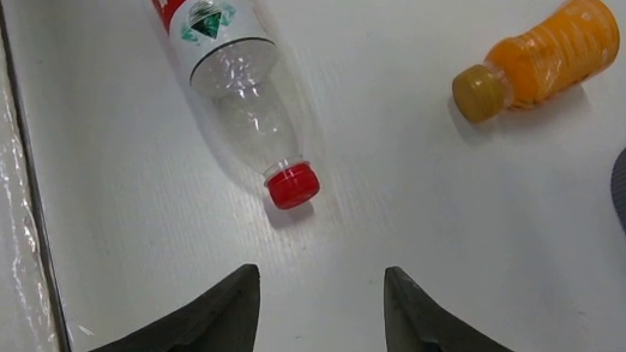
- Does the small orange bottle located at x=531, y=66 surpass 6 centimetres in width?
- No.
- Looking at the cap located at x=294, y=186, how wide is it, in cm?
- Something like 3.1 centimetres.
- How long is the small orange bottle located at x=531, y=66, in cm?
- around 12.4 centimetres
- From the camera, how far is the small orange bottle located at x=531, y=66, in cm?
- Looks like 33.2 centimetres.
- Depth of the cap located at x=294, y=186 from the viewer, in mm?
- That's 294 millimetres.
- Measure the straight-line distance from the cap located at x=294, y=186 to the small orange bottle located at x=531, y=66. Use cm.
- My estimate is 19.0 centimetres.
